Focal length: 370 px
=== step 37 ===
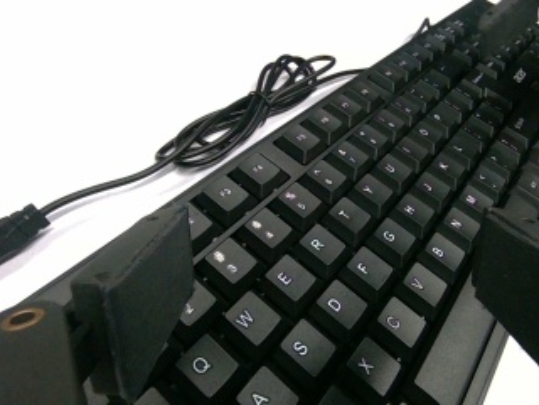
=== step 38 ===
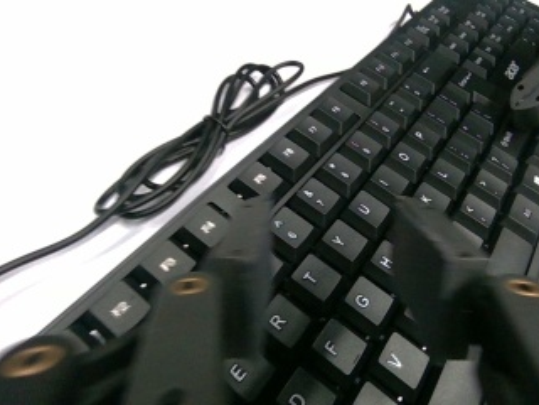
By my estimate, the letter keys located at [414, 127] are 17.6 centimetres from the camera.
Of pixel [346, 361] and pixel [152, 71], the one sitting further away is pixel [152, 71].
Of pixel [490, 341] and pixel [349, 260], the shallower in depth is pixel [490, 341].
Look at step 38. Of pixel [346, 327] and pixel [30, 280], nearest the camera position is pixel [346, 327].
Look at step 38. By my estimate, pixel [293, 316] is 11.9 centimetres from the camera.
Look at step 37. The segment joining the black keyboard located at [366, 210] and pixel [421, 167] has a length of 4.3 centimetres.
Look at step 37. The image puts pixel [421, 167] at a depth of 17.3 centimetres.
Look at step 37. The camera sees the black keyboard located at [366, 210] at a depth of 15.4 centimetres.
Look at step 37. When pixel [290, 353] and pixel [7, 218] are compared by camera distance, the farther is pixel [7, 218].
